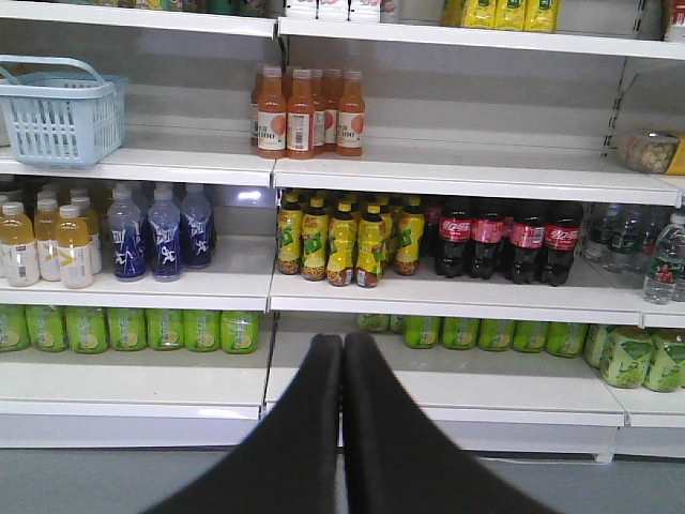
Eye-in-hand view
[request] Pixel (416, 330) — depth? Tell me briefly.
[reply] Relative to the camera, pixel (416, 330) sits at a depth of 1.391 m.
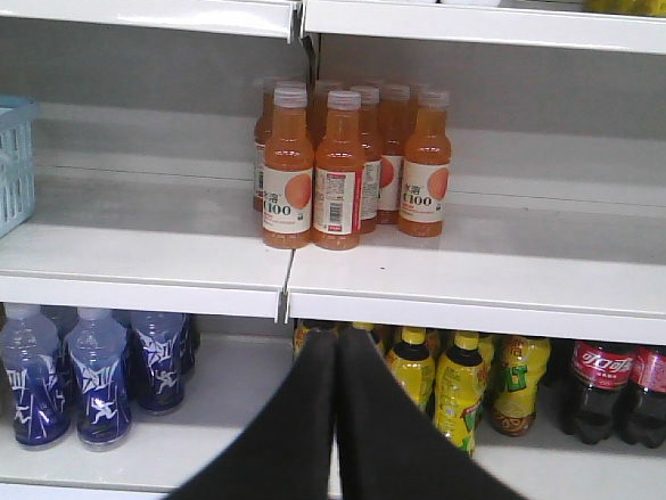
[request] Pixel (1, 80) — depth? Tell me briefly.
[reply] Relative to the camera, pixel (1, 80) sits at a depth of 0.879 m.
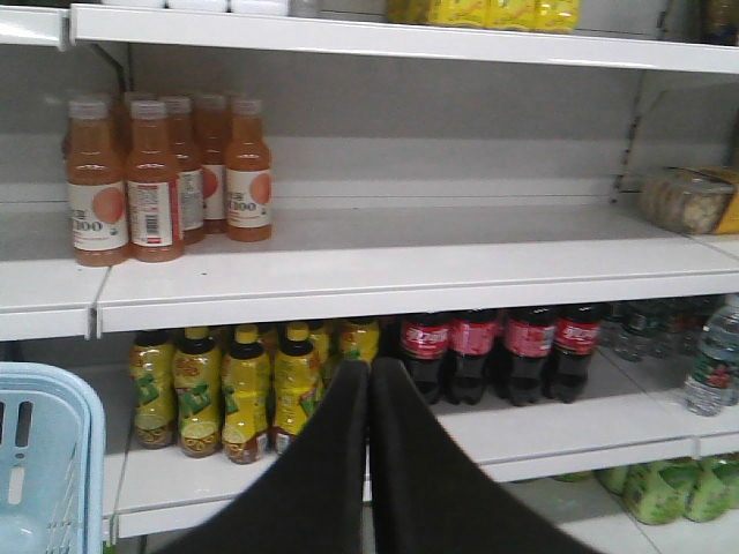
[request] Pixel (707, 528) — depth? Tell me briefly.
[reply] Relative to the camera, pixel (707, 528) sits at a depth of 1.093 m.
